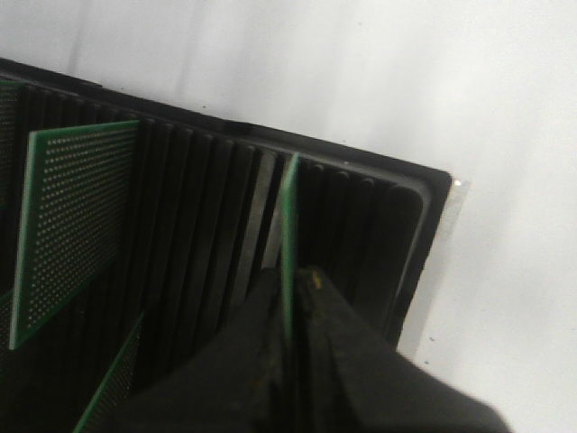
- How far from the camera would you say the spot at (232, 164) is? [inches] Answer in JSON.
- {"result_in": 6.9}
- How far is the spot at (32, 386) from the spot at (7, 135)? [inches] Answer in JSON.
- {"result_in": 4.6}
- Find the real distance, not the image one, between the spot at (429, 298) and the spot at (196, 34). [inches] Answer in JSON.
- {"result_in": 6.4}
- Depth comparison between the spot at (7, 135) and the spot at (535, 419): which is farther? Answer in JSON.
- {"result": "spot at (7, 135)"}
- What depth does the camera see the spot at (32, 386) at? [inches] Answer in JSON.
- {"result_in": 8.1}
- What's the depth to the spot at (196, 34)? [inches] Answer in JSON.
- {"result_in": 8.5}
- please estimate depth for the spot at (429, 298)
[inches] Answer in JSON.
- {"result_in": 7.1}
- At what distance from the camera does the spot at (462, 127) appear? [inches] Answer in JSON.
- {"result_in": 7.0}
